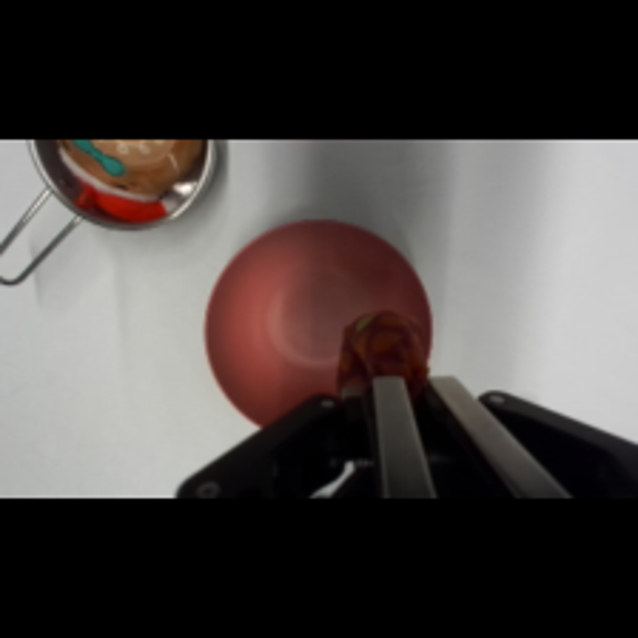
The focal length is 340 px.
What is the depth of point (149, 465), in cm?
34.9
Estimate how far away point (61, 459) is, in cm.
34.5
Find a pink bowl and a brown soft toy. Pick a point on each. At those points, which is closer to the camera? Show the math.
Pink bowl: pixel (277, 317), depth ≈ 31.7 cm
Brown soft toy: pixel (129, 180), depth ≈ 24.4 cm
Depths: 24.4 < 31.7
Closer to the camera: brown soft toy
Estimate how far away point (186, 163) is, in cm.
25.8
